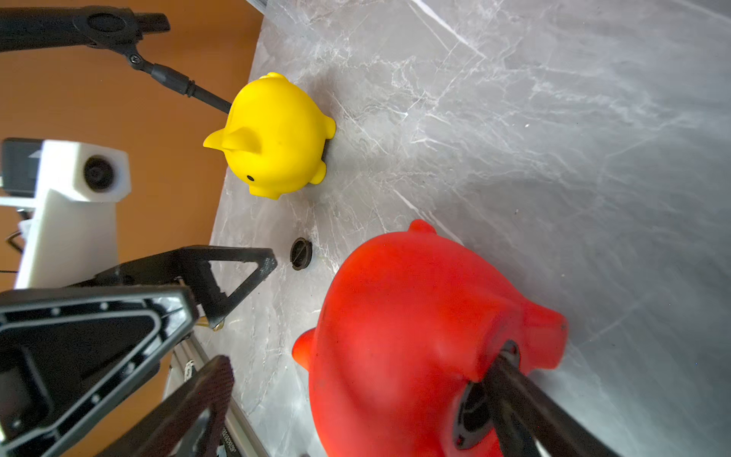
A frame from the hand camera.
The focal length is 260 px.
[request] find the forward offset of the red piggy bank at pixel (422, 313) from the fingertips along the approach axis
[reply] 0.8 centimeters more.
[request] Measure the sideways offset of the yellow piggy bank at pixel (270, 140) from the jaws.
[reply] That's 8.3 centimeters to the left.
[request] Along the approach direction, how far must the gripper still advance to reach the yellow piggy bank at pixel (270, 140)?
[reply] Around 18.4 centimeters to go.
[request] Operator question: how far should I jog the arm left/right and up/down to center on the red piggy bank at pixel (422, 313)?
[reply] Move the gripper 2.3 centimeters to the right and 1.9 centimeters up.
